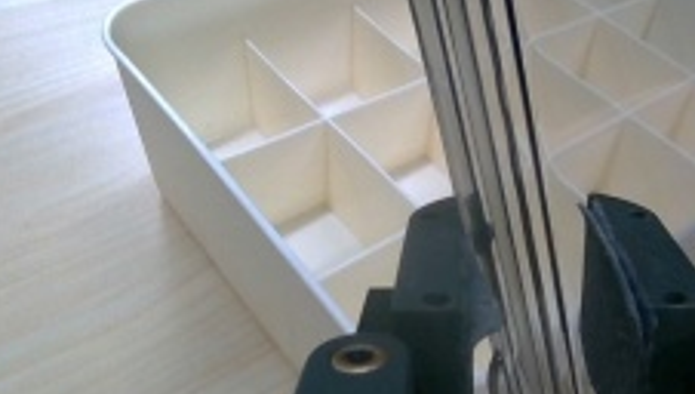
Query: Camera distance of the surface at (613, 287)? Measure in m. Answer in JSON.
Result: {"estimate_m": 0.082}
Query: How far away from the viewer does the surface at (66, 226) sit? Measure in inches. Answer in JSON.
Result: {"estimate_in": 11.4}
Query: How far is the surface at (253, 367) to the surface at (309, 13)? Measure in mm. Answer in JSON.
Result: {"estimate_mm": 160}
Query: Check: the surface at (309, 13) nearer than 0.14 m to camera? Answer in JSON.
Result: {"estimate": false}
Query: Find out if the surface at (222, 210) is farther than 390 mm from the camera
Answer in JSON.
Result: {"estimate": false}
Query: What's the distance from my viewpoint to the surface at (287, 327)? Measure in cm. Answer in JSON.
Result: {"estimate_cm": 22.2}
